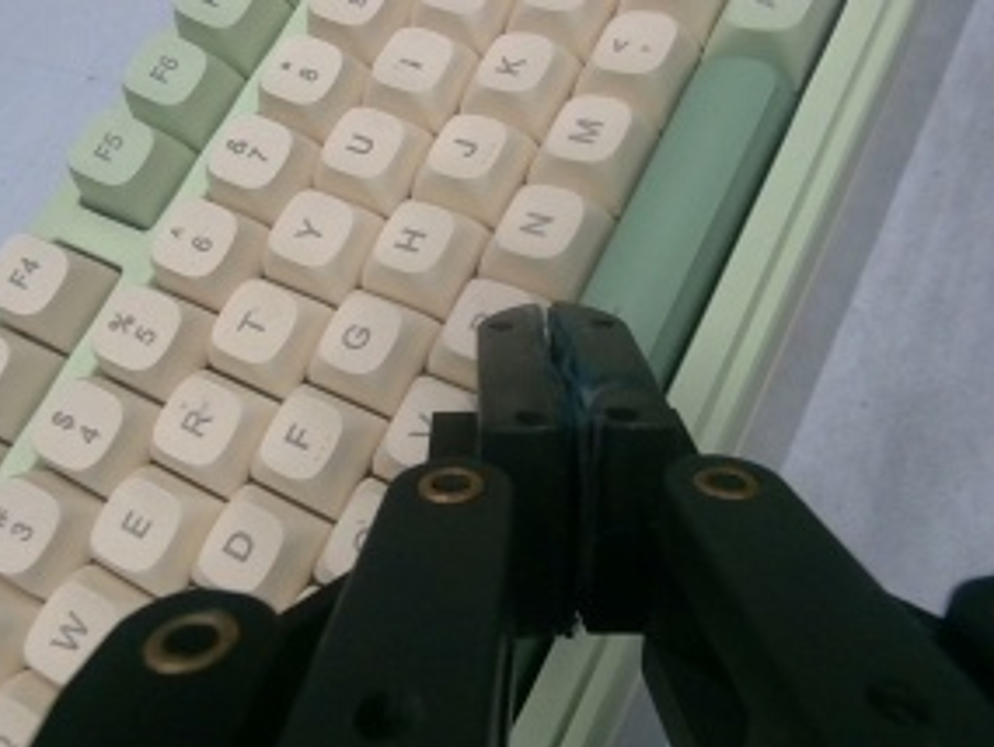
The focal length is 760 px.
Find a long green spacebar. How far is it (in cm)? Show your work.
Pixel: (650, 284)
Edges: (640, 186), (734, 233)
Size in the image = sqrt((734 - 640)^2 + (233 - 186)^2) = 105 px
Actual size: about 1.7 cm
Depth = focal length * actual size / size in the image = 760 * 1.7 / 105 = 12.3 cm
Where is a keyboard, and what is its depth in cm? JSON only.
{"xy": [367, 169], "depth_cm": 13.3}
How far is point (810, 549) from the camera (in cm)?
6.7
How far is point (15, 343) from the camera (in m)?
0.134
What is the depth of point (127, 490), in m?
0.122
